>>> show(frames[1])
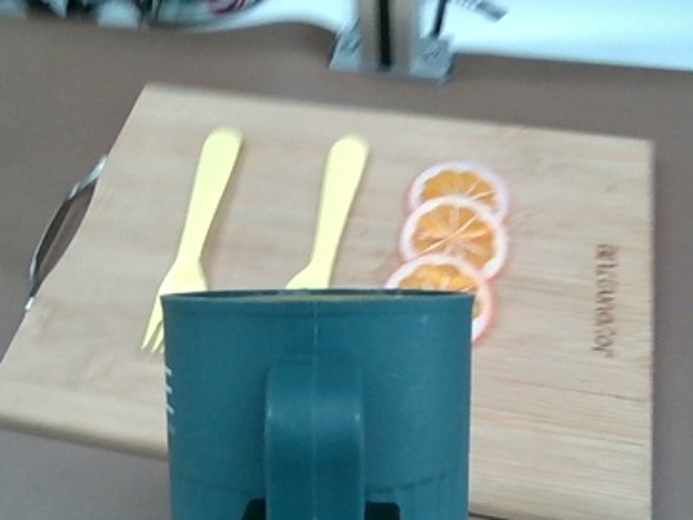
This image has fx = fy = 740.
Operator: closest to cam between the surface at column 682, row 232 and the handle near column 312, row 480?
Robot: the handle near column 312, row 480
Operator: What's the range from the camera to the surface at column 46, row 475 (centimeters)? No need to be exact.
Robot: approximately 36 cm
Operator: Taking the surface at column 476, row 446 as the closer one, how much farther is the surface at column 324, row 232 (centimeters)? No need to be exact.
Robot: approximately 7 cm
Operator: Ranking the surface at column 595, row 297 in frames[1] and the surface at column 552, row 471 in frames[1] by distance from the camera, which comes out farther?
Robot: the surface at column 595, row 297 in frames[1]
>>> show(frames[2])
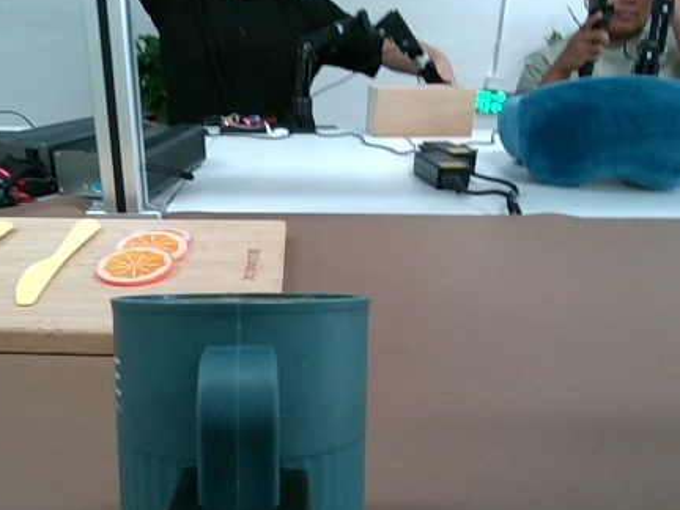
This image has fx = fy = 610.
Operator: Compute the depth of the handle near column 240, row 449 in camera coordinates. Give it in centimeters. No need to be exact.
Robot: approximately 12 cm
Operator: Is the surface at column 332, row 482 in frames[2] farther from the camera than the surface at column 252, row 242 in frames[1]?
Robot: no
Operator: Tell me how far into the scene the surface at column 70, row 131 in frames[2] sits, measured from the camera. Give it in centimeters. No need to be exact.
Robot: approximately 87 cm
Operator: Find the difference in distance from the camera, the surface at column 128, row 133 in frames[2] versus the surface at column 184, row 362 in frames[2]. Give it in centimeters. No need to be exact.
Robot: approximately 46 cm
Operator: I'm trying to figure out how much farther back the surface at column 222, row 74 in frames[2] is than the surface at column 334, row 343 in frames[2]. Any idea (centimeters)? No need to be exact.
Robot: approximately 117 cm
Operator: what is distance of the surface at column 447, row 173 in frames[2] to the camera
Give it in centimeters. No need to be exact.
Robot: approximately 83 cm
